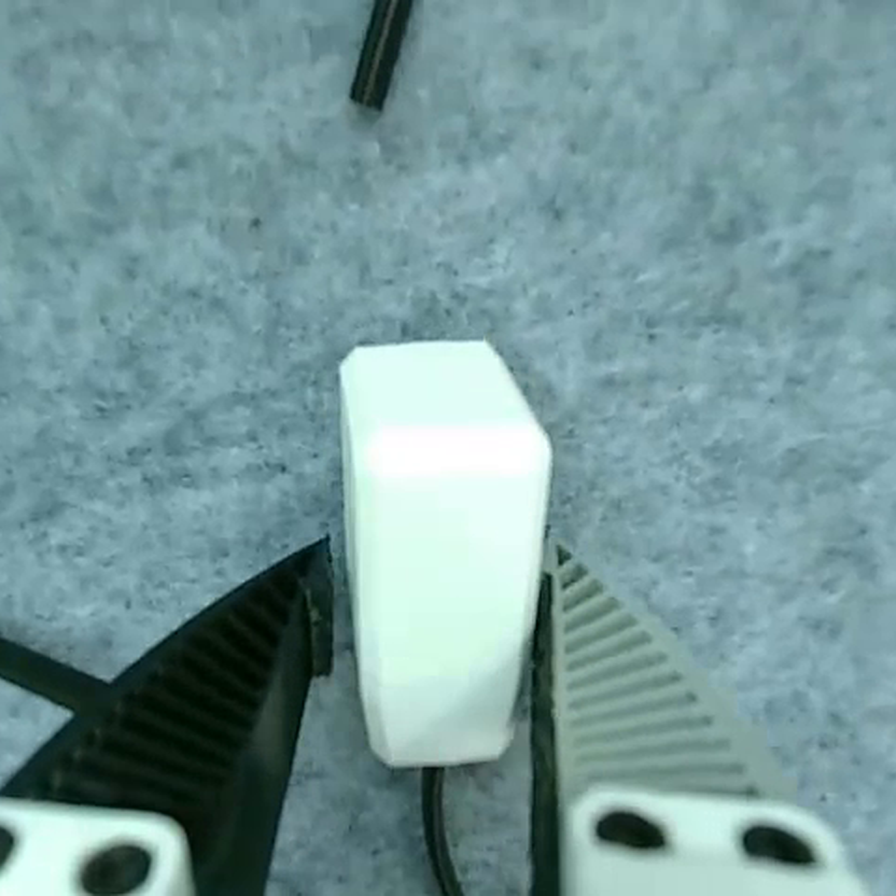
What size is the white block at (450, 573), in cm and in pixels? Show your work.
Physical size ≈ 5.6 cm
Opposite edges: (442, 342), (458, 762)
Size in the image = √((458 - 442)² + (762 - 342)²) = 420 px
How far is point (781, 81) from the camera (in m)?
0.101
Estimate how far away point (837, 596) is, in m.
0.124
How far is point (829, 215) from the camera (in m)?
0.106
